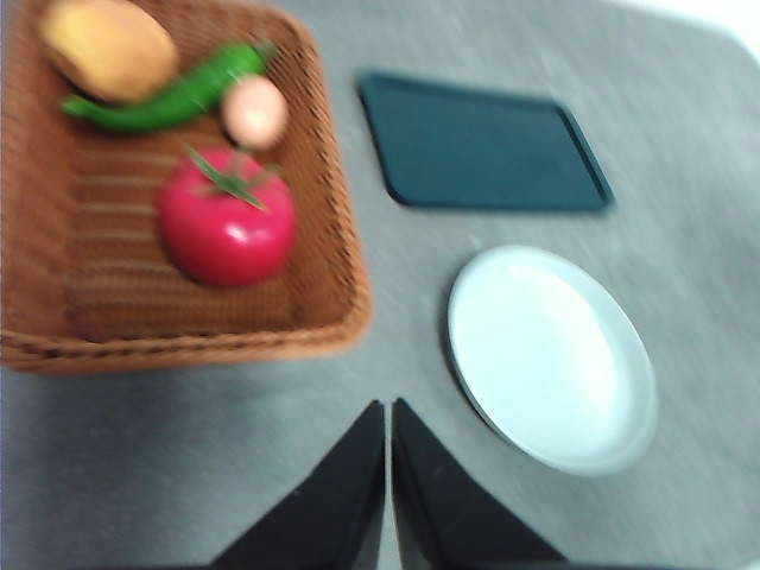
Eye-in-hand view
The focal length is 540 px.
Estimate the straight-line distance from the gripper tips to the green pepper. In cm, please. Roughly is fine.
34
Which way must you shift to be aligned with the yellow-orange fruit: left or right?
left
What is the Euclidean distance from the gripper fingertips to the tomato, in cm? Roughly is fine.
20
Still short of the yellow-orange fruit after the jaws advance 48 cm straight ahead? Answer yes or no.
no
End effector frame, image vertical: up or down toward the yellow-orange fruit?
up
